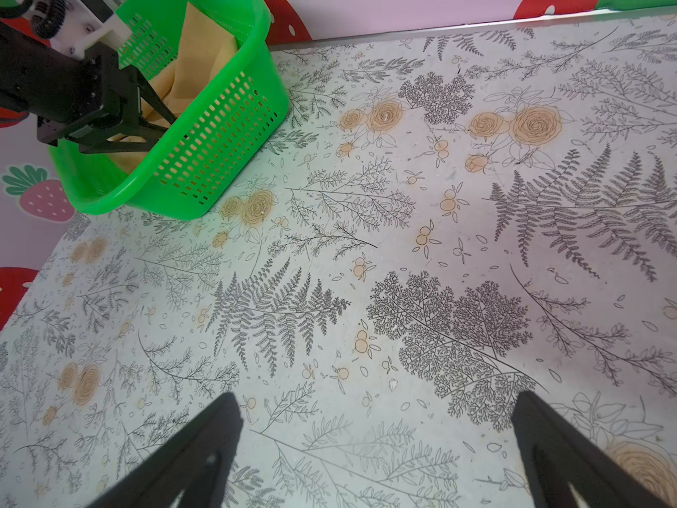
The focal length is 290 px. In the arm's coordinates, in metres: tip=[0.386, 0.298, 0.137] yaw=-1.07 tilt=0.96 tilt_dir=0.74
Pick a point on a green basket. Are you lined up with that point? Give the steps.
Green basket: pixel (174, 186)
Going straight down, the gripper lands at: (436, 406)
Offset right in the image: about -0.243 m
Offset up in the image: about 0.188 m
Image right, in the arm's axes = (cos(yaw), sin(yaw)) = (cos(-1.07), sin(-1.07)) = (0.480, -0.877)
Image up, in the arm's axes = (-sin(yaw), cos(yaw)) = (0.877, 0.480)
Move = offset right * image right + offset up * image up = -0.243 * (0.480, -0.877) + 0.188 * (0.877, 0.480) = (0.048, 0.303) m
Target = tip + move = (0.386, 0.298) + (0.048, 0.303) = (0.434, 0.601) m
Length of the move = sqrt(0.048^2 + 0.303^2) = 0.307 m
Lined up (within 0.02 m)? 0.307 >= 0.02, so no
